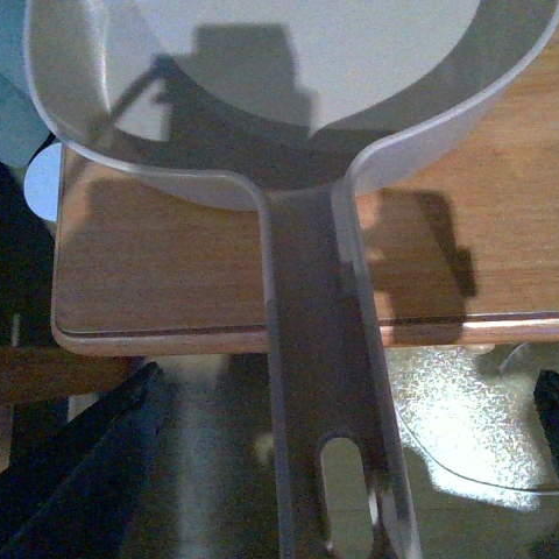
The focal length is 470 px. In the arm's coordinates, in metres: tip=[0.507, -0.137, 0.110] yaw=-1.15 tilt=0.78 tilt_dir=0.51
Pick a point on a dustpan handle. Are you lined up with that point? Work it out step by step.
Dustpan handle: pixel (311, 351)
Where the gripper would land if lowered vertically: (347, 387)
Error right in the picture ≈ -0.010 m
Error up in the picture ≈ 0.010 m
Picture right, in the arm's axes = (cos(yaw), sin(yaw)) = (cos(-1.15), sin(-1.15)) = (0.408, -0.913)
Picture up, in the arm's axes = (-sin(yaw), cos(yaw)) = (0.913, 0.408)
Move = error right × picture right + error up × picture up = -0.010 × (0.408, -0.913) + 0.010 × (0.913, 0.408) = (0.005, 0.013) m
Goal = tip + move = (0.507, -0.137) + (0.005, 0.013) = (0.512, -0.124) m
Length of the move = √(0.005² + 0.013²) = 0.014 m
Lined up (within 0.02 m)? 0.014 < 0.02, so yes
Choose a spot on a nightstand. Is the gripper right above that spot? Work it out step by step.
Nightstand: pixel (542, 233)
Where the gripper would land if lowered vertically: (347, 387)
Error right in the picture ≈ 0.085 m
Error up in the picture ≈ 0.068 m
Picture right, in the arm's axes = (cos(yaw), sin(yaw)) = (cos(-1.15), sin(-1.15)) = (0.408, -0.913)
Picture up, in the arm's axes = (-sin(yaw), cos(yaw)) = (0.913, 0.408)
Move = error right × picture right + error up × picture up = 0.085 × (0.408, -0.913) + 0.068 × (0.913, 0.408) = (0.097, -0.050) m
Goal = tip + move = (0.507, -0.137) + (0.097, -0.050) = (0.604, -0.187) m
Length of the move = √(0.097² + (-0.050)²) = 0.109 m
Lined up (within 0.02 m)? 0.109 ≥ 0.02, so no
